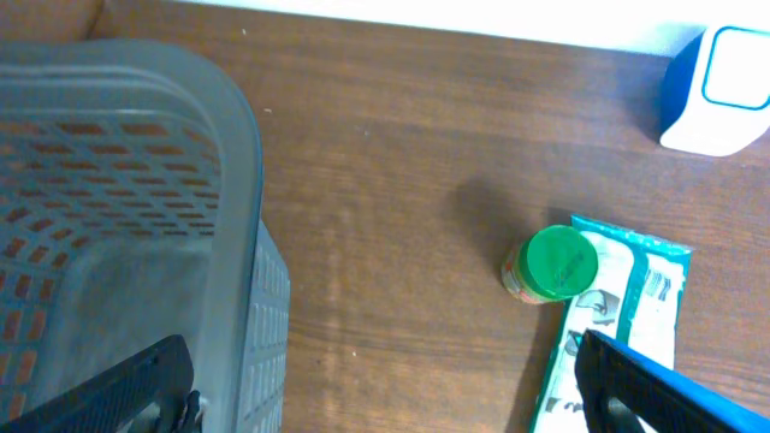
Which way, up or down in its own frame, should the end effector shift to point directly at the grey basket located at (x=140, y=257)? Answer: It's down in the gripper's frame.
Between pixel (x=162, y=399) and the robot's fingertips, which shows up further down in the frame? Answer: Pixel (x=162, y=399) is further down in the frame.
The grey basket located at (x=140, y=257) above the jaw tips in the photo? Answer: Yes.
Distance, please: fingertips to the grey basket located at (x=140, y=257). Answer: Around 41.2 cm, I'd say.
